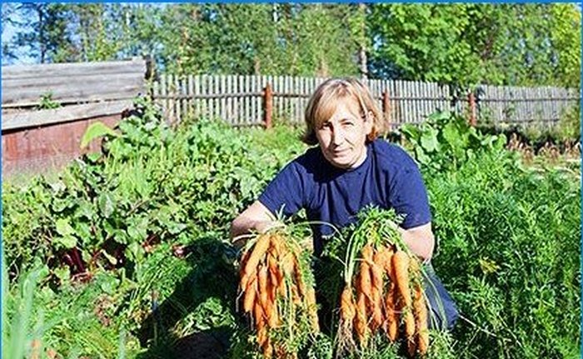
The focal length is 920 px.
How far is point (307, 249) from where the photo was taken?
2.92m

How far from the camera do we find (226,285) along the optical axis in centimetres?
416

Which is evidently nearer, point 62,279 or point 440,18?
point 62,279

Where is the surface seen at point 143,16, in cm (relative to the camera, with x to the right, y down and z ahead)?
(-356, -393, 2209)

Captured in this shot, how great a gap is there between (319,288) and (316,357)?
222 millimetres

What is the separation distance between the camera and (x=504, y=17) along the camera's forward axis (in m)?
26.7

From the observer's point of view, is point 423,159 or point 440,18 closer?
point 423,159

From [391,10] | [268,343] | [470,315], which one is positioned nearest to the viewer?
[268,343]

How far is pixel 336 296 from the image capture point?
286cm

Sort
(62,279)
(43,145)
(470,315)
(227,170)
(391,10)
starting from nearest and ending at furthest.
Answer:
(470,315) → (62,279) → (227,170) → (43,145) → (391,10)

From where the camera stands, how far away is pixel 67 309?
4129mm

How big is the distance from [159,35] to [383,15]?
644 centimetres

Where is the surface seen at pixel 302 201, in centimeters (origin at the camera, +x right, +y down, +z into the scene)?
(4, 7, 317)

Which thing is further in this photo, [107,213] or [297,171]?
[107,213]

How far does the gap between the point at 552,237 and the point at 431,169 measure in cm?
156

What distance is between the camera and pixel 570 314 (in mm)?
3246

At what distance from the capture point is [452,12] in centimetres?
2459

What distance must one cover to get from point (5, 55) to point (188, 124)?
662 cm

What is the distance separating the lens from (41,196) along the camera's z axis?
16.7 feet

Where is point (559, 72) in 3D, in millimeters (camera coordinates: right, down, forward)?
(8610, -3455, 29516)

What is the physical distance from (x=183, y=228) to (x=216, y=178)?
49 cm

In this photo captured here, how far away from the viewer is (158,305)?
4.21m

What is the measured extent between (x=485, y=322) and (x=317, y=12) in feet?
67.9
